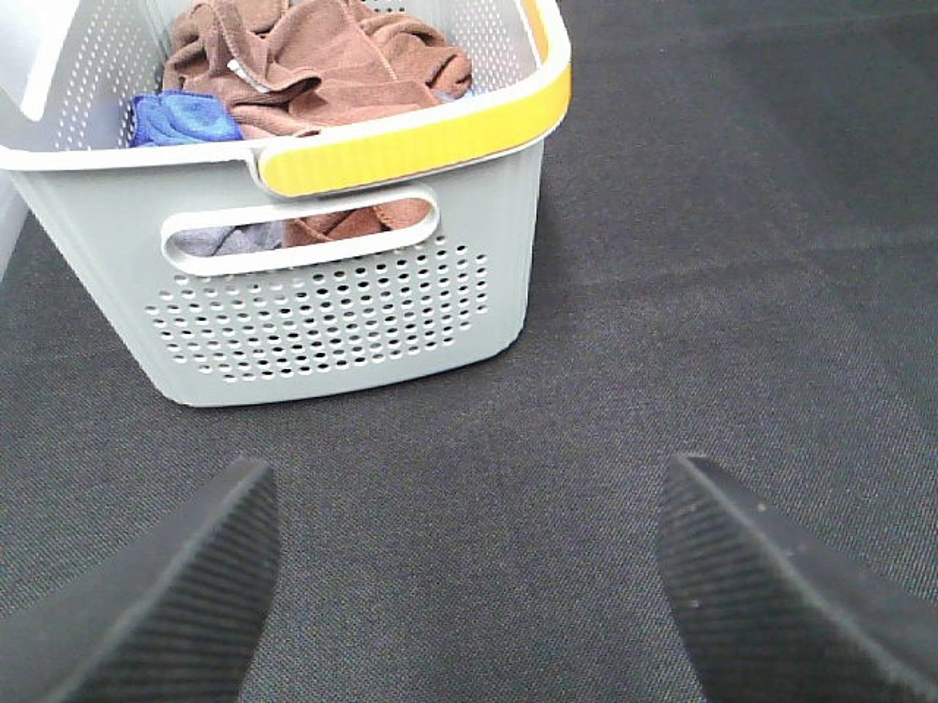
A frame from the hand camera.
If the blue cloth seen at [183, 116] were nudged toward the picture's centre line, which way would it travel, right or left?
right
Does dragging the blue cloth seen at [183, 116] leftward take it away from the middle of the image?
yes
